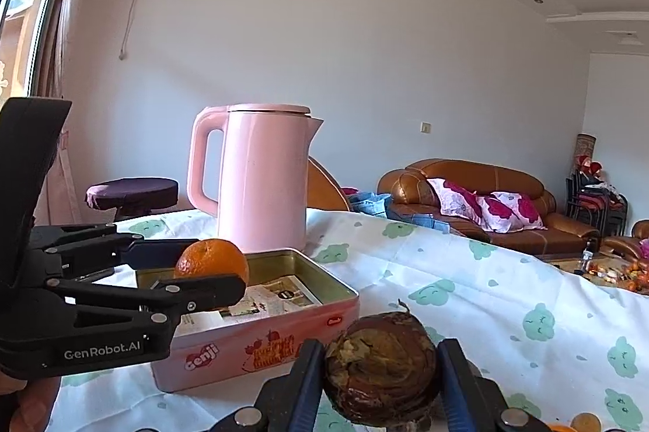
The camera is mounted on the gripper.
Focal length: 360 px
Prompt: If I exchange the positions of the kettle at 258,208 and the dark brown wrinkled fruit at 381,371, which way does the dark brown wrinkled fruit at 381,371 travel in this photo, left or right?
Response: left

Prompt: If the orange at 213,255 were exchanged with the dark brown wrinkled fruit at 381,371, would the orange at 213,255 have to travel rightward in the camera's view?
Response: yes

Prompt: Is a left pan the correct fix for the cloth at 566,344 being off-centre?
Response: no

